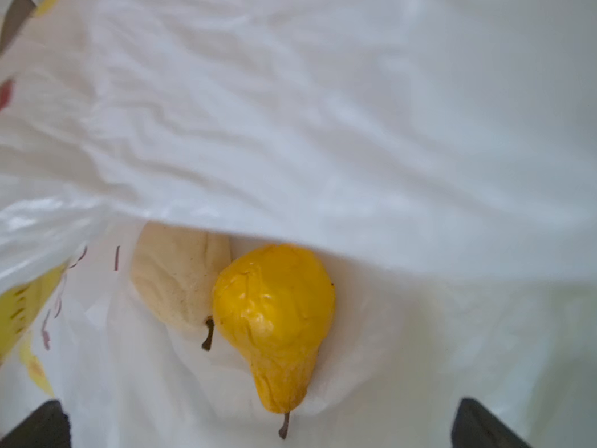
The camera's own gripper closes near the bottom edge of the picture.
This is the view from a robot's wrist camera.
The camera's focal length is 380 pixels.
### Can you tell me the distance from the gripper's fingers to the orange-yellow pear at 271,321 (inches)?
The straight-line distance between the gripper tips and the orange-yellow pear at 271,321 is 3.5 inches.

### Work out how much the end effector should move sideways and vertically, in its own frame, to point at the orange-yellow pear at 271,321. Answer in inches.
To center the orange-yellow pear at 271,321 on the tool axis, the gripper moves 0.3 inches to the right and 1.6 inches down.

